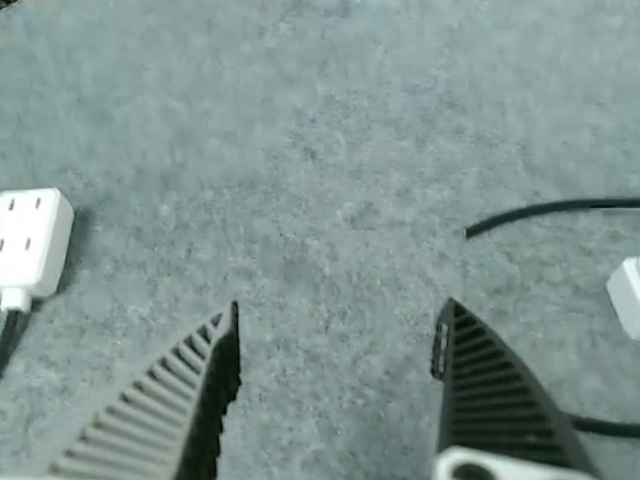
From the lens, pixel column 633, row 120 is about 12.2 inches away.
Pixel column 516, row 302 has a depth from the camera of 9.3 inches.
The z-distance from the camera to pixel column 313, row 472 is 7.7 inches.
